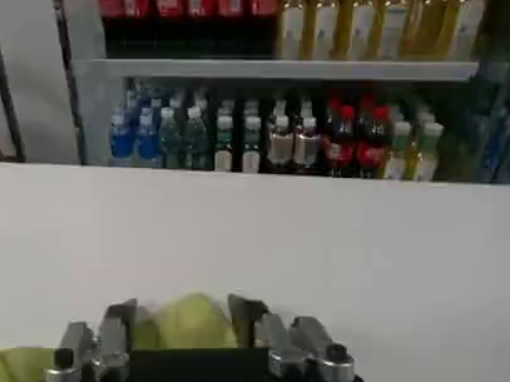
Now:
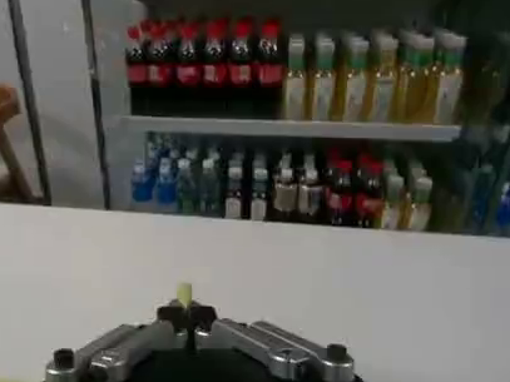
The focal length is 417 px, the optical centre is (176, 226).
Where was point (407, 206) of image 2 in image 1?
[413, 155]
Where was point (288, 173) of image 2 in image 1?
[284, 121]
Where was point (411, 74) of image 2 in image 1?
[426, 2]
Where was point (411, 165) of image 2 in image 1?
[418, 110]
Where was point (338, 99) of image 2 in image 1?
[342, 34]
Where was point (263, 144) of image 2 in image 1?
[256, 89]
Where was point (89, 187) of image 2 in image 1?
[63, 143]
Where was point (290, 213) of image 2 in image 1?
[285, 165]
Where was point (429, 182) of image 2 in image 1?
[438, 128]
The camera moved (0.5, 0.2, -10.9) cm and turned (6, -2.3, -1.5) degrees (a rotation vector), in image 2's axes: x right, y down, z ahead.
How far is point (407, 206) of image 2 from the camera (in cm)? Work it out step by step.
Match in image 1: (413, 155)
Lens distortion: small
Without the rotation = (413, 155) rotated by (-6, 2.3, 1.5) degrees = (434, 205)
Parallax in x = 434 - 407 = 27 px
Pixels from centre = 434 - 176 = 258 px
Depth = (focal length * move right - pixels from centre * move ahead) / parallax = (417 * 0.5 - 258 * (-10.9)) / 27 = (208.5 - (-2812.2)) / 27 = 3020.7 / 27 = 111.9 cm
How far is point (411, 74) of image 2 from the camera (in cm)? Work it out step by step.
Match in image 1: (426, 2)
Lens distortion: small
Without the rotation = (426, 2) rotated by (-6, 2.3, 1.5) degrees = (442, 57)
Parallax in x = 442 - 411 = 31 px
Pixels from centre = 442 - 176 = 266 px
Depth = (focal length * move right - pixels from centre * move ahead) / parallax = (417 * 0.5 - 266 * (-10.9)) / 31 = (208.5 - (-2899.4)) / 31 = 3107.9 / 31 = 100.3 cm
